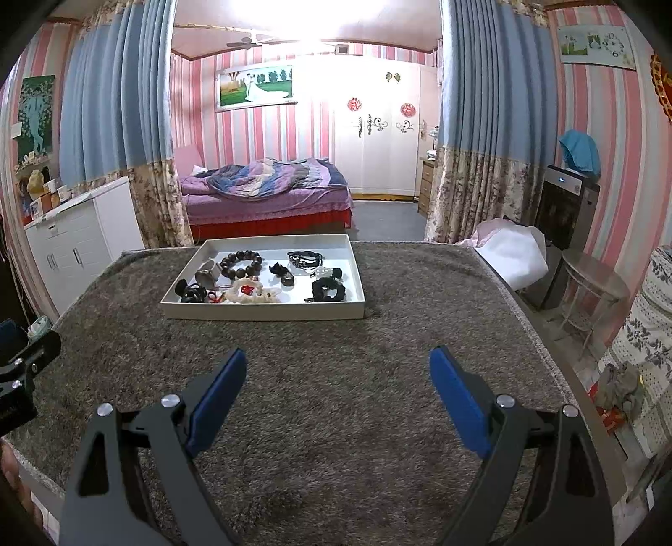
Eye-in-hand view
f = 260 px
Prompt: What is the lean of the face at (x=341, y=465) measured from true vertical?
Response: 90 deg

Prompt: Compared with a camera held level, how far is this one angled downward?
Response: 32 deg

